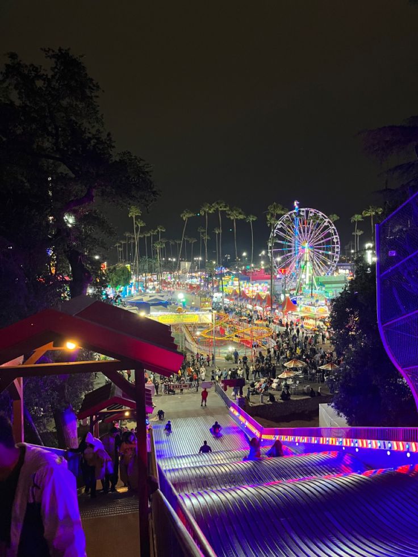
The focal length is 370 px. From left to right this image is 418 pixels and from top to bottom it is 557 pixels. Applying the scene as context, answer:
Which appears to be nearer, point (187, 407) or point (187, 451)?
point (187, 451)

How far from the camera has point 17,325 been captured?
340 cm

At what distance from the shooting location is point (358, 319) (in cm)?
1544

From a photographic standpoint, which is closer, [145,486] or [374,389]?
[145,486]

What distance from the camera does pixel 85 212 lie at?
502 inches

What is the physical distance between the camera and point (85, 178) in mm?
11750

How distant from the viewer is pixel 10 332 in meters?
3.39

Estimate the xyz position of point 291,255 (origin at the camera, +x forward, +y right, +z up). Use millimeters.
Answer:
(47344, 10513, 2910)

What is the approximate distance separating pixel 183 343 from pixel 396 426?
62.5ft

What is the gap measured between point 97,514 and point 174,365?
322cm

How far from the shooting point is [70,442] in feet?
35.9

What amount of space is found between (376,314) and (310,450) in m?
5.90

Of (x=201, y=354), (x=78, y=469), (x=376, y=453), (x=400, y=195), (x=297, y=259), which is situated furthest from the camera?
(x=297, y=259)

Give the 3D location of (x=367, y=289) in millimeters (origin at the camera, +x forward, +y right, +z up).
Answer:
(14719, 6299, -452)

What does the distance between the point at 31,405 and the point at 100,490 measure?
194 inches

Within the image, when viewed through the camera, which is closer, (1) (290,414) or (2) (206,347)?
(1) (290,414)

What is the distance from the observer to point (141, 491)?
394cm

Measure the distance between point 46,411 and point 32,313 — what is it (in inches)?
135

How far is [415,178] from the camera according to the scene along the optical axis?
13.0 meters

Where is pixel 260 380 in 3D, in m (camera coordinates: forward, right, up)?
(22.36, 3.11, -6.15)

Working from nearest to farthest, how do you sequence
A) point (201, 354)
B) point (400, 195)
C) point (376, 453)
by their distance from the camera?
point (376, 453) → point (400, 195) → point (201, 354)

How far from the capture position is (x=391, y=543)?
4.79 m

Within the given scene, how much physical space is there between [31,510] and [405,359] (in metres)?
9.20
